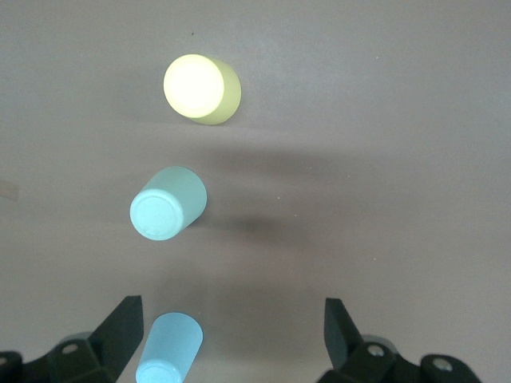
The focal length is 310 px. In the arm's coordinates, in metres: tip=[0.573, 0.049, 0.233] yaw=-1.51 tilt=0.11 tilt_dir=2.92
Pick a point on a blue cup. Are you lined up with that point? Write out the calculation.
Blue cup: pixel (169, 351)
Spot straight below the gripper: (253, 198)
Error right in the image ≈ -0.103 m
Error up in the image ≈ -0.181 m
Image right, in the arm's axes = (cos(yaw), sin(yaw)) = (cos(-1.51), sin(-1.51)) = (0.061, -0.998)
Image up, in the arm's axes = (-sin(yaw), cos(yaw)) = (0.998, 0.061)
Move = error right × image right + error up × image up = -0.103 × (0.061, -0.998) + (-0.181) × (0.998, 0.061) = (-0.187, 0.092) m
New position = tip + move = (0.573, 0.049) + (-0.187, 0.092) = (0.386, 0.141) m
Length of the move = √((-0.187)² + 0.092²) = 0.208 m
Lined up (within 0.02 m)? 0.208 ≥ 0.02, so no
